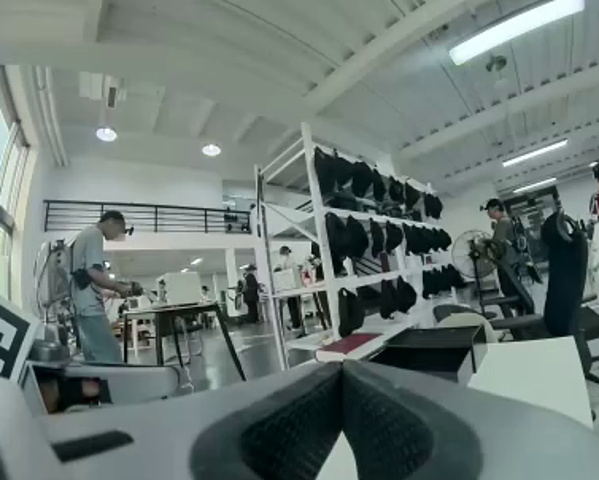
book (x, y) = 351,345
pixel of the table = 541,382
measured depth of the point at 223,45 = 1.6 m
the box at 431,348 distance from viewpoint = 0.5 m
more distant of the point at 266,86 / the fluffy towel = Not in the image
